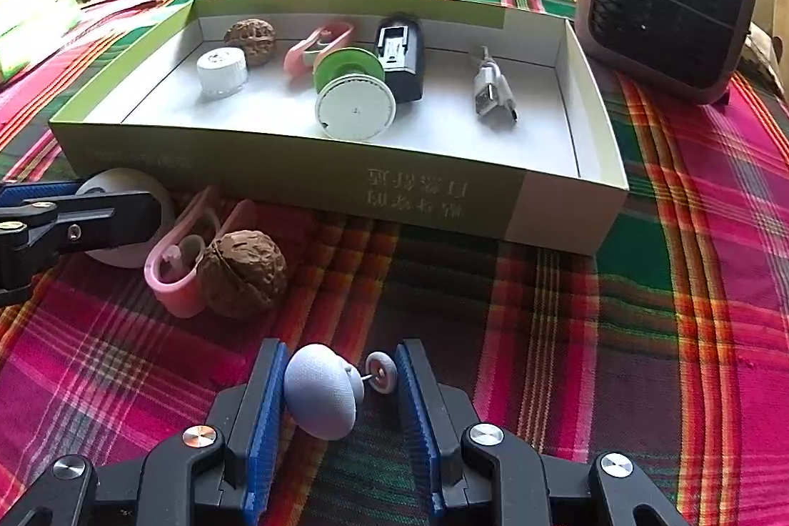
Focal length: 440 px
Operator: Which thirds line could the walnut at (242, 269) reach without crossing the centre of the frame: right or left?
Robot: Left.
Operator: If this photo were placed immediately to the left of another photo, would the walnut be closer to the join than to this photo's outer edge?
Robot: No.
